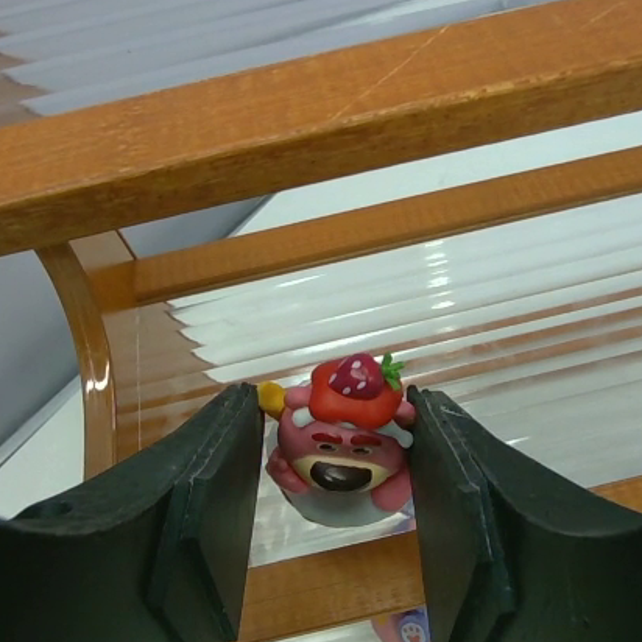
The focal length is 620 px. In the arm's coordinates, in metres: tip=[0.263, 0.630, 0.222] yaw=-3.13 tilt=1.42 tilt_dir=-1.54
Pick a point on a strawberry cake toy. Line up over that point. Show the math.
Strawberry cake toy: pixel (335, 465)
Spot straight below the gripper: (326, 375)
Offset right in the image ≈ 0.004 m
Offset up in the image ≈ -0.024 m
Image right, in the arm's axes = (cos(yaw), sin(yaw)) = (cos(-3.13), sin(-3.13)) = (-1.000, -0.012)
Image up, in the arm's axes = (-sin(yaw), cos(yaw)) = (0.012, -1.000)
Move = offset right * image right + offset up * image up = 0.004 * (-1.000, -0.012) + (-0.024) * (0.012, -1.000) = (-0.004, 0.024) m
Target = tip + move = (0.263, 0.630) + (-0.004, 0.024) = (0.259, 0.654) m
Length of the move = sqrt((-0.004)^2 + 0.024^2) = 0.024 m
Lined up to begin with (within 0.02 m)? 0.024 >= 0.02, so no
